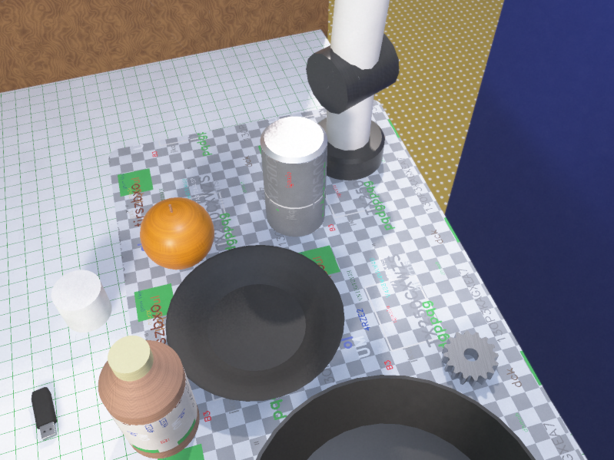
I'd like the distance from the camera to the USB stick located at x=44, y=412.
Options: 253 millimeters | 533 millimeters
533 millimeters
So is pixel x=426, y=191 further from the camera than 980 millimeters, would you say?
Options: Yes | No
No
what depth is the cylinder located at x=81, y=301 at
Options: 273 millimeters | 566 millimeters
566 millimeters
